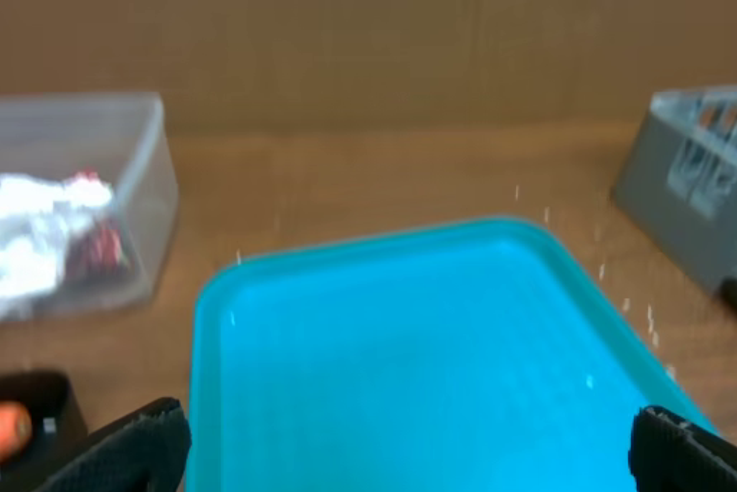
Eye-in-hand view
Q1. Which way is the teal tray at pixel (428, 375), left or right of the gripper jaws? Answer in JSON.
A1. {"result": "right"}

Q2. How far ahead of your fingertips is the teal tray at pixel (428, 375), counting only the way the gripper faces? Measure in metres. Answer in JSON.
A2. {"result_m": 0.181}

